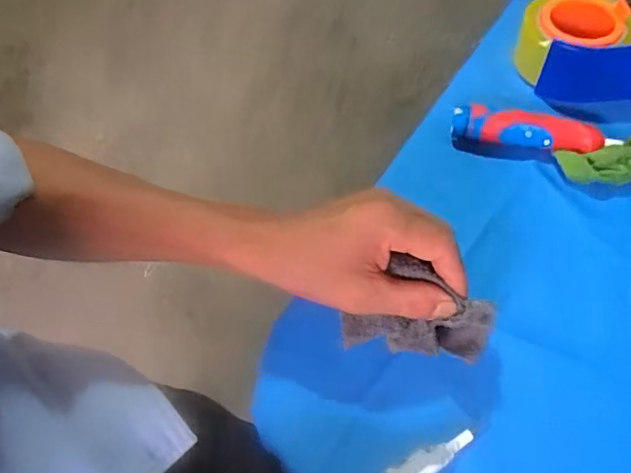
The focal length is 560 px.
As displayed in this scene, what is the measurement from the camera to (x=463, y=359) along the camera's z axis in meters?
0.402

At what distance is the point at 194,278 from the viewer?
45.54 inches

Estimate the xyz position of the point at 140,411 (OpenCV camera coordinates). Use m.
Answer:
(-0.128, 0.128, 0.408)

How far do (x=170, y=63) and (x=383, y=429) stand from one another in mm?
1407

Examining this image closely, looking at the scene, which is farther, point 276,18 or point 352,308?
point 276,18

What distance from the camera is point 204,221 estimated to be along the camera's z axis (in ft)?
1.225

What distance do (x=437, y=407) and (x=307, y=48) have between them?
1524 mm

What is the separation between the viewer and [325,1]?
1798 mm

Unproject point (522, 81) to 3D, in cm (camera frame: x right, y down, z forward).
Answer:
(20.1, -15.0, 55.1)

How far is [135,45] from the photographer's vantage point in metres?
1.683

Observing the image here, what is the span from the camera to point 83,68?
1634mm

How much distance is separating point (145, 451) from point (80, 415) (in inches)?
2.07

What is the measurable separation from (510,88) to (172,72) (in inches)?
47.14

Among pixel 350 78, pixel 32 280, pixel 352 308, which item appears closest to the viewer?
pixel 352 308

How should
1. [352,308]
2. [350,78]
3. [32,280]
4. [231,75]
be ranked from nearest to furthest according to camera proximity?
1. [352,308]
2. [32,280]
3. [231,75]
4. [350,78]

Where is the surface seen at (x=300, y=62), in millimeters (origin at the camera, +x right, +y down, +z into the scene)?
(-45, -526, 1742)

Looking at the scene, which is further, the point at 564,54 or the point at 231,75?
the point at 231,75

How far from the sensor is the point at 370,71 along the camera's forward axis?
170.1 centimetres

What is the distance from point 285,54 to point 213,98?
0.347m

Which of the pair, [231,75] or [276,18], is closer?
[231,75]

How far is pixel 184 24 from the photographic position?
6.061ft

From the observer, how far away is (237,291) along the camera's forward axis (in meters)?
1.089

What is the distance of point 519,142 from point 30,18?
1767 mm
